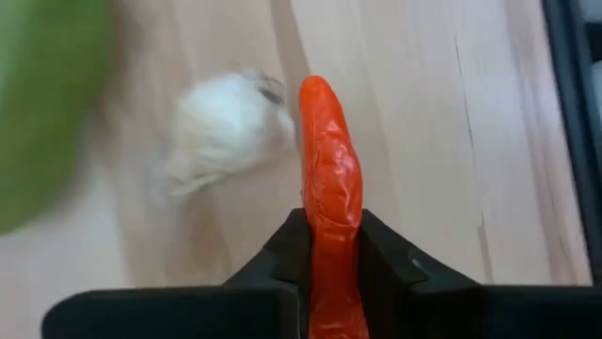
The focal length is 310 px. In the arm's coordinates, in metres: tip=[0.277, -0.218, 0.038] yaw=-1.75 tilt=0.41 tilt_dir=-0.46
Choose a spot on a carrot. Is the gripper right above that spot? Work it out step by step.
Carrot: at (330, 198)
Where the gripper would land: (332, 225)
Offset right in the picture ≈ -0.005 m
Offset up in the picture ≈ 0.011 m
Picture right, in the arm's axes = (cos(yaw), sin(yaw)) = (cos(-1.75), sin(-1.75)) = (-0.178, -0.984)
Picture up, in the arm's axes = (-sin(yaw), cos(yaw)) = (0.984, -0.178)
Move = offset right × picture right + offset up × picture up = -0.005 × (-0.178, -0.984) + 0.011 × (0.984, -0.178) = (0.012, 0.003) m
Target = tip + move = (0.277, -0.218) + (0.012, 0.003) = (0.289, -0.215) m
Distance to move = √(0.012² + 0.003²) = 0.012 m
Lined up (within 0.02 m)? 0.012 < 0.02, so yes
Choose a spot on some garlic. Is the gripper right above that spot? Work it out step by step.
Garlic: at (226, 132)
Where the gripper would land: (332, 225)
Offset right in the picture ≈ -0.037 m
Offset up in the picture ≈ 0.033 m
Picture right, in the arm's axes = (cos(yaw), sin(yaw)) = (cos(-1.75), sin(-1.75)) = (-0.178, -0.984)
Picture up, in the arm's axes = (-sin(yaw), cos(yaw)) = (0.984, -0.178)
Move = offset right × picture right + offset up × picture up = -0.037 × (-0.178, -0.984) + 0.033 × (0.984, -0.178) = (0.039, 0.031) m
Target = tip + move = (0.277, -0.218) + (0.039, 0.031) = (0.316, -0.187) m
Distance to move = √(0.039² + 0.031²) = 0.050 m
Lined up (within 0.02 m)? 0.050 ≥ 0.02, so no
